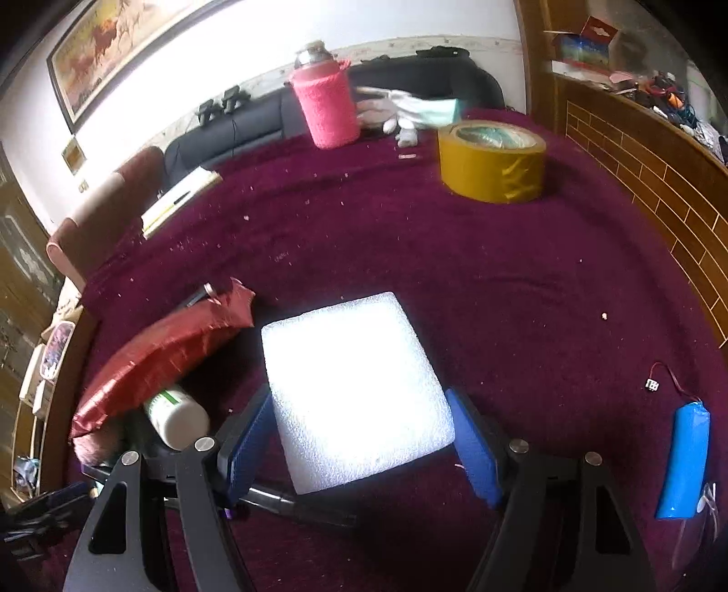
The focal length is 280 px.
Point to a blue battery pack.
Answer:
[683, 460]

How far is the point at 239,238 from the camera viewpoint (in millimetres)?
275

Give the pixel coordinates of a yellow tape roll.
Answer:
(492,164)

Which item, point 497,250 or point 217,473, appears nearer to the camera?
point 217,473

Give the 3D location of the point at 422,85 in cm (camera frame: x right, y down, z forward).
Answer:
(29.2, -107.2, 96.6)

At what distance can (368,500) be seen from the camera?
10.9 cm

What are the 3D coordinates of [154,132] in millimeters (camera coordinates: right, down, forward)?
(-1351, -1193, 1171)

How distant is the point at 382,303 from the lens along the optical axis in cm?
13.9

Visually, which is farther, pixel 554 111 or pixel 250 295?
pixel 554 111

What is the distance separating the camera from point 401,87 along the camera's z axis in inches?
38.56

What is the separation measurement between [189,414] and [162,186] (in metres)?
1.841

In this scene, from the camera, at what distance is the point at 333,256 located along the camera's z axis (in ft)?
0.711

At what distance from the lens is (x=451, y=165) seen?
0.223 meters

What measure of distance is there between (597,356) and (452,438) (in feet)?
0.342

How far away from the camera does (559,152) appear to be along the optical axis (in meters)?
0.245

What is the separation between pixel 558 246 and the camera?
0.554 ft

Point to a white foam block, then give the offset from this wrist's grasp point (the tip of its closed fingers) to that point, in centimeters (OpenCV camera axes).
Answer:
[355,391], offset (-0.3, -0.4, -1.6)

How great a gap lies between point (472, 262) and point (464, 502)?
14.8 centimetres

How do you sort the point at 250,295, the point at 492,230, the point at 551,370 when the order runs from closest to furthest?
the point at 551,370
the point at 250,295
the point at 492,230

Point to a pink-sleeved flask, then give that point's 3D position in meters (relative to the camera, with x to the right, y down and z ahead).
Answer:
(326, 109), at (-0.050, -0.301, 0.330)

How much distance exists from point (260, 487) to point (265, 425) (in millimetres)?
44
